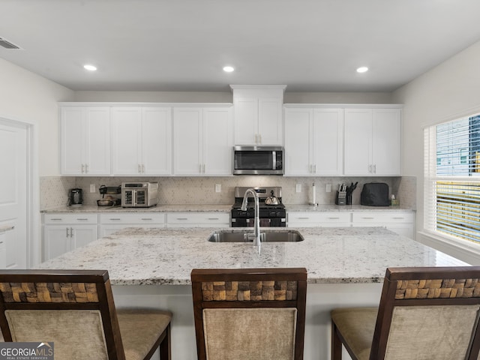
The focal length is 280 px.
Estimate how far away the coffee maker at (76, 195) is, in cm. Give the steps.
Edges: (76, 188), (76, 205)
Real span ≈ 26.8 cm
Span in pixels = 205 - 188 = 17 px
Depth = focal length * real span / span in pixels = 280 * 26.8 / 17 = 441.4 cm
